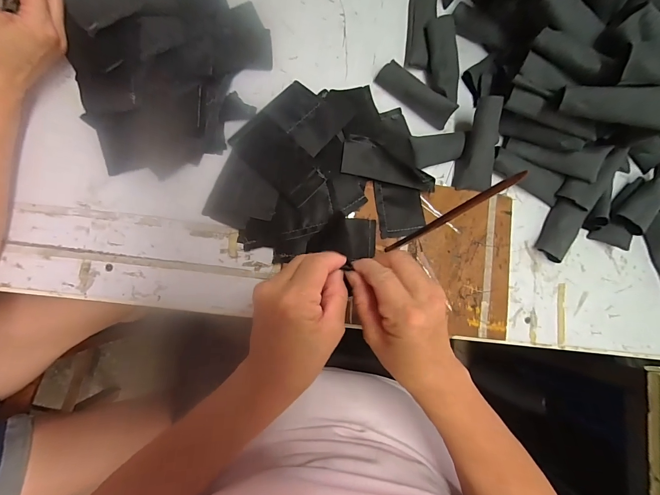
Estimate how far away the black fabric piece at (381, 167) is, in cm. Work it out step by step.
Edge pixels: (342, 158), (434, 180)
Actual size ≈ 11.3 cm
Size in the image = √((434 - 342)² + (180 - 158)²) = 95 px
Focal length ≈ 330 px
Depth = focal length · actual size / size in the image = 330 · 11.3 / 95 = 39.3 cm
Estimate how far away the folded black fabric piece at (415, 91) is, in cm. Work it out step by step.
Edge pixels: (380, 70), (449, 117)
Actual size ≈ 10.5 cm
Size in the image = √((449 - 380)² + (117 - 70)²) = 83 px
Depth = focal length · actual size / size in the image = 330 · 10.5 / 83 = 41.7 cm
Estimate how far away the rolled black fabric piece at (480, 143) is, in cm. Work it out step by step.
Edge pixels: (487, 95), (470, 190)
Actual size ≈ 11.7 cm
Size in the image = √((487 - 470)² + (190 - 95)²) = 97 px
Depth = focal length · actual size / size in the image = 330 · 11.7 / 97 = 39.8 cm
